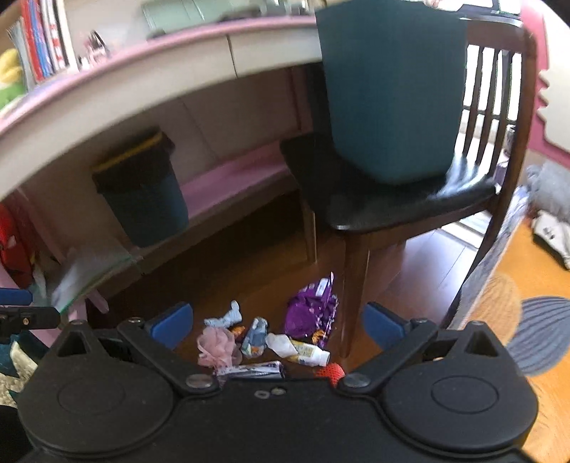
Is point (411, 181) at less than 70 cm from the camera? Yep
Can you tell how far point (492, 152) is from the camera? (in cm) Roughly is fine. 41 cm
Does point (386, 453) appear closer to the camera than point (206, 161) in this picture? Yep
Compute the depth of point (387, 47) in camera coordinates. (in cm) Roughly is fine. 25 cm
Distance from camera: which is greater, point (80, 265) or point (175, 296)? Point (175, 296)
Straight-line distance, point (80, 265) to point (206, 161)? (in cm) Roughly is fine. 60 cm
